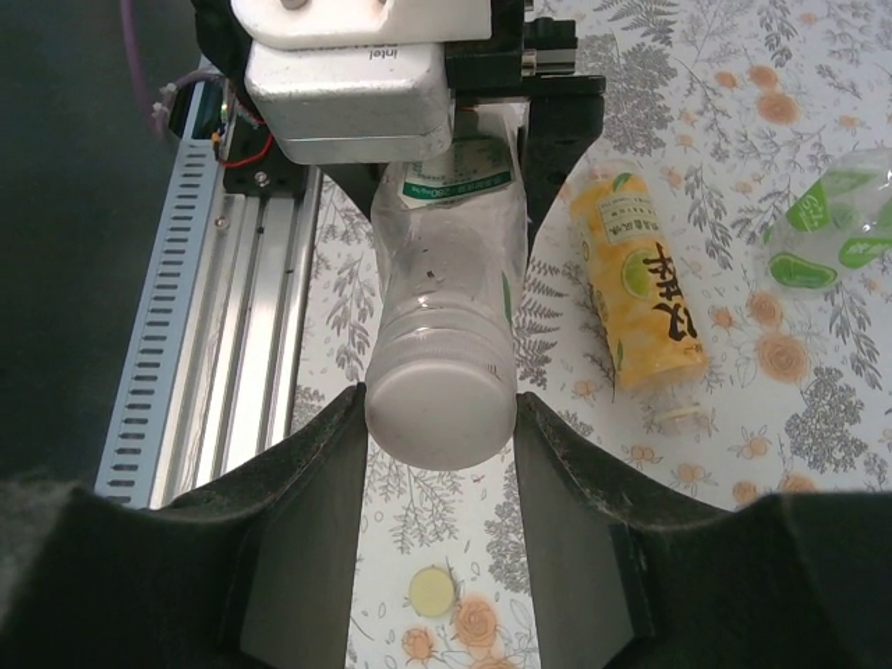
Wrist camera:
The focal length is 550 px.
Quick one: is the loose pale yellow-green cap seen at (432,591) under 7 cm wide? Yes.
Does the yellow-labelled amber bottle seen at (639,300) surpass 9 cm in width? No.
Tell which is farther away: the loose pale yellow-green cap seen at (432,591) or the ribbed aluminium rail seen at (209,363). The ribbed aluminium rail.
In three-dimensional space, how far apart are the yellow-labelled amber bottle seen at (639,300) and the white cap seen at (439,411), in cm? About 28.3 cm.
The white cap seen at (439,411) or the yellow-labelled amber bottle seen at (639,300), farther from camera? The yellow-labelled amber bottle.
